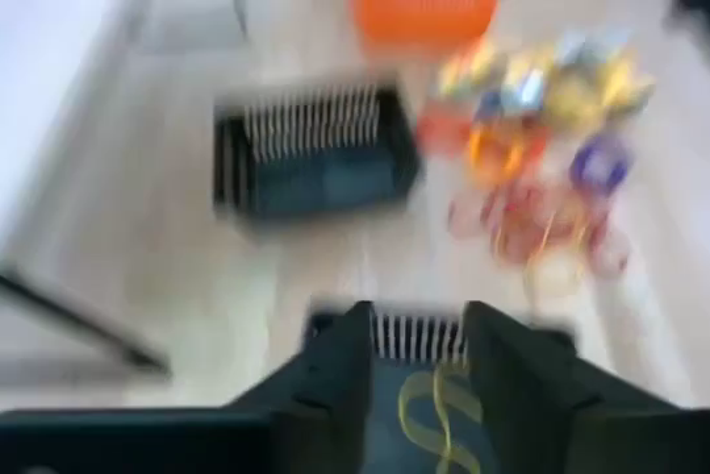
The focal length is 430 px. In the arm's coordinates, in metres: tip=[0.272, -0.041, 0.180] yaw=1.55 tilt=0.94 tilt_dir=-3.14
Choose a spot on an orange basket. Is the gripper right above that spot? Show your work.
Orange basket: pixel (434, 25)
Spot straight below the gripper: (406, 438)
Gap right in the image ~ 0.042 m
Gap up in the image ~ 0.375 m
Image right, in the arm's axes = (cos(yaw), sin(yaw)) = (cos(1.55), sin(1.55)) = (0.021, 1.000)
Image up, in the arm's axes = (-sin(yaw), cos(yaw)) = (-1.000, 0.021)
Move = gap right * image right + gap up * image up = 0.042 * (0.021, 1.000) + 0.375 * (-1.000, 0.021) = (-0.374, 0.050) m
Target = tip + move = (0.272, -0.041) + (-0.374, 0.050) = (-0.102, 0.009) m
Length of the move = sqrt((-0.374)**2 + 0.050**2) = 0.377 m
Lined up (within 0.02 m)? 0.377 >= 0.02, so no
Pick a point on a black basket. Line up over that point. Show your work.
Black basket: pixel (314, 149)
Spot straight below the gripper: (406, 438)
Gap right in the image ~ -0.076 m
Gap up in the image ~ 0.244 m
Image right, in the arm's axes = (cos(yaw), sin(yaw)) = (cos(1.55), sin(1.55)) = (0.021, 1.000)
Image up, in the arm's axes = (-sin(yaw), cos(yaw)) = (-1.000, 0.021)
Move = gap right * image right + gap up * image up = -0.076 * (0.021, 1.000) + 0.244 * (-1.000, 0.021) = (-0.246, -0.071) m
Target = tip + move = (0.272, -0.041) + (-0.246, -0.071) = (0.026, -0.112) m
Length of the move = sqrt((-0.246)**2 + (-0.071)**2) = 0.256 m
Lined up before the move (within 0.02 m)? 0.256 >= 0.02, so no
